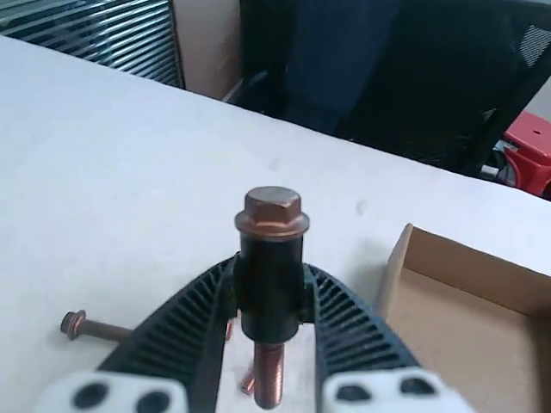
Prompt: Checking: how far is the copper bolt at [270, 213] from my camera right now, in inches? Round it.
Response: 4 inches

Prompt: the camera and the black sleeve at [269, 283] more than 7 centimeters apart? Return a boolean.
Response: True

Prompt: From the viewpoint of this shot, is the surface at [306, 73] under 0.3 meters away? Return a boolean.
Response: False

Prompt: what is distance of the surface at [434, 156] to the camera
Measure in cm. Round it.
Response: 79 centimeters

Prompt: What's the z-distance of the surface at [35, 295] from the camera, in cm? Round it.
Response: 29 centimeters

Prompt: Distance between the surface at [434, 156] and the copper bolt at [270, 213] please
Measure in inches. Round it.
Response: 29 inches

